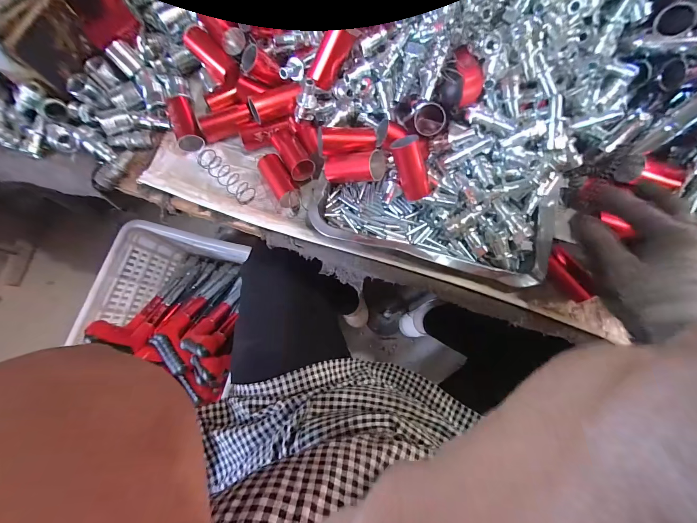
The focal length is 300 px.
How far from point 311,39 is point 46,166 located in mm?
366

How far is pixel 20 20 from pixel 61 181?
0.172m

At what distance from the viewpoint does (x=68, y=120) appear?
37.6 cm

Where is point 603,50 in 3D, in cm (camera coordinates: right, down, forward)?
(25.2, -20.8, 29.8)

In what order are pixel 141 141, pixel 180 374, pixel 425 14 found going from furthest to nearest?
pixel 180 374, pixel 141 141, pixel 425 14

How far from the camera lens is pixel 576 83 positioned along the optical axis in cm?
31.9

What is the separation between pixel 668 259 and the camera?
0.740 ft

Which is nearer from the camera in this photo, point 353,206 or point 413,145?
point 413,145

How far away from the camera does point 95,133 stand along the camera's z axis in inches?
14.29

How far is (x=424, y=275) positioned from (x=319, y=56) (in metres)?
0.258

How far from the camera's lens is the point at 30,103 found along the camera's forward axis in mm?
357

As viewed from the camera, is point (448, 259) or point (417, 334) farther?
point (417, 334)

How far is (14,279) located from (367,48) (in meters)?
1.261

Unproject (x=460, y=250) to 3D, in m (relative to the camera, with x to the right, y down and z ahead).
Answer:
(0.124, -0.012, 0.331)

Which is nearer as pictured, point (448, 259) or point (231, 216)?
point (448, 259)

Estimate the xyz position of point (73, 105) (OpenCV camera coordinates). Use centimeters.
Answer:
(-34.6, -19.7, 37.9)

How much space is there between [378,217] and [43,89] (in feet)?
1.385

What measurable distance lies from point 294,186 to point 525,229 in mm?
246

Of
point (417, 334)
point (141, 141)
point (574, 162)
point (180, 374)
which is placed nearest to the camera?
point (574, 162)

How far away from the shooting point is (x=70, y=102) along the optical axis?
14.83 inches

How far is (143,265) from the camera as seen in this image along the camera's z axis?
779mm

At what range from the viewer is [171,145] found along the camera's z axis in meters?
0.384

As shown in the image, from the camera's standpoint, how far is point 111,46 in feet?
1.204
